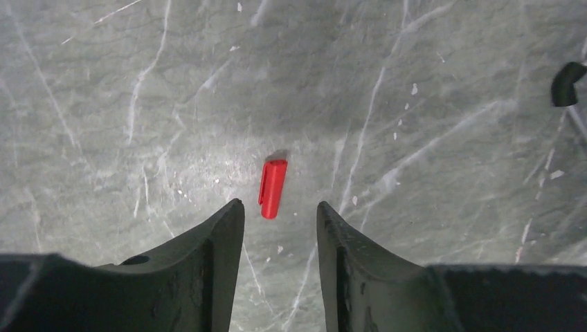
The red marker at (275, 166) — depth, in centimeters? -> About 19 centimeters from the camera.
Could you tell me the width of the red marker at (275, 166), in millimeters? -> Maybe 15 millimeters.
